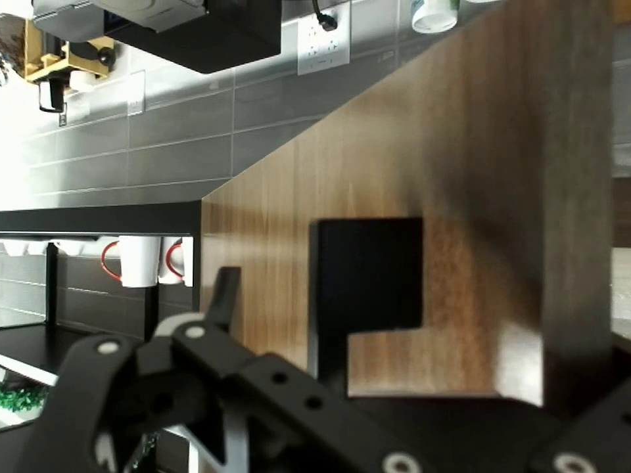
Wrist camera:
Out of the surface at (105, 169) and the surface at (298, 398), the one further from the camera is the surface at (105, 169).
Out of the surface at (139, 439) and the surface at (629, 439), the one further from the camera is the surface at (139, 439).
From the lens, the surface at (25, 75) is about 1.4 m away.
From where the picture was taken, the surface at (120, 161) is about 1.3 m away.
